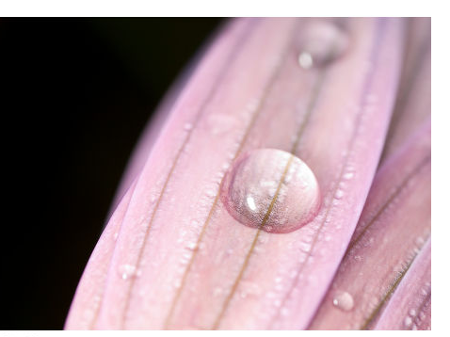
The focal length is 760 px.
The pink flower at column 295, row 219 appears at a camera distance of 26 millimeters.
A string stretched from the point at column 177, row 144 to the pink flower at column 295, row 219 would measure 5 millimeters.
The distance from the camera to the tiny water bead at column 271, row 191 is 26 millimeters.
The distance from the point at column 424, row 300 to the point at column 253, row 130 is 8 millimeters.
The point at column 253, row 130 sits 28 millimeters from the camera.
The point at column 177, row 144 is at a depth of 27 millimeters.
